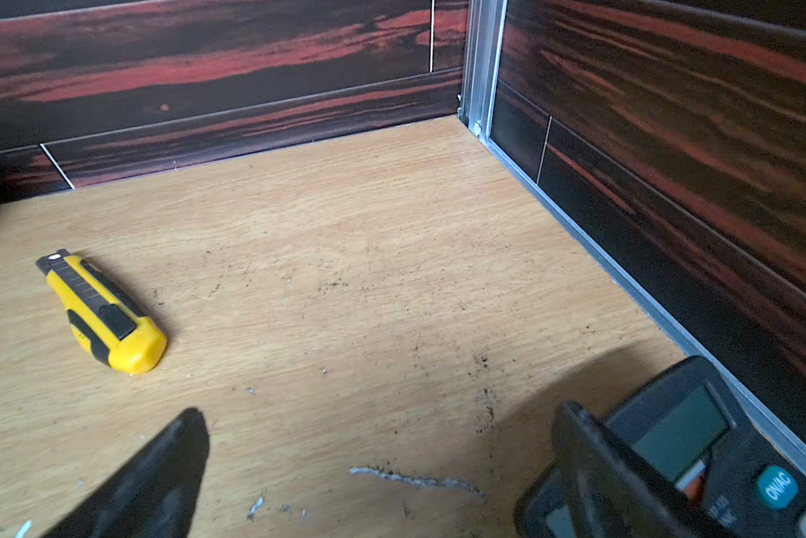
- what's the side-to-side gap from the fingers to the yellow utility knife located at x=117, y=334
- Left 16.0 cm
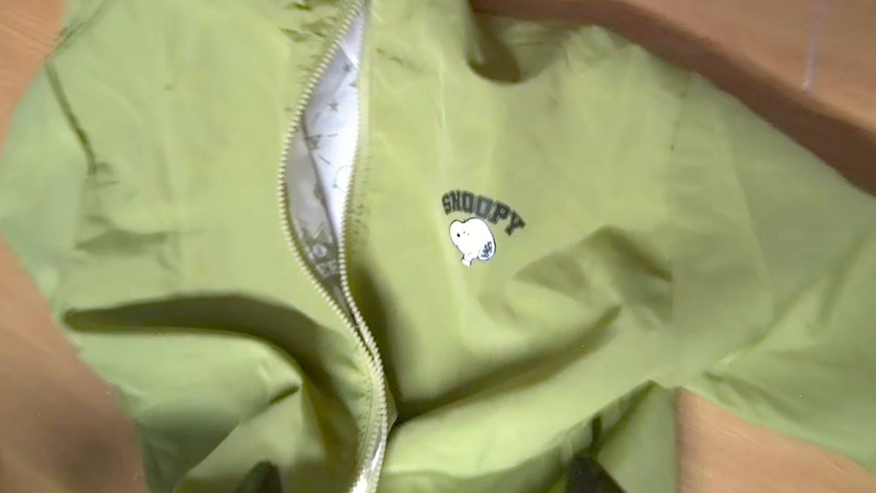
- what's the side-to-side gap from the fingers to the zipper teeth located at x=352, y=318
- Left 4.0 cm
